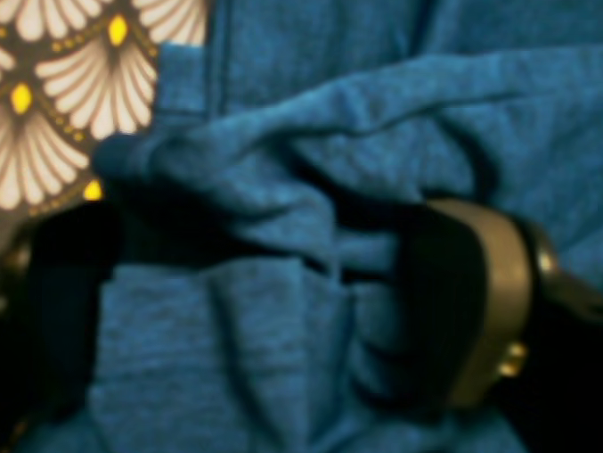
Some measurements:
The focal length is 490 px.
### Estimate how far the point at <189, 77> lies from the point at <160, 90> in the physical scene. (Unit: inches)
0.4 inches.

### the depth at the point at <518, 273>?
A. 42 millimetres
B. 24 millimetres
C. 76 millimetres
C

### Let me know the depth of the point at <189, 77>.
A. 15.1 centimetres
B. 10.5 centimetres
B

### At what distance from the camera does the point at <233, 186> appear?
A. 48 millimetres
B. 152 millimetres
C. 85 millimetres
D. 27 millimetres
C

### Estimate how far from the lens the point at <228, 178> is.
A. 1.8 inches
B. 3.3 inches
B

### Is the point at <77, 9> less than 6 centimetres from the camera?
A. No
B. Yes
A

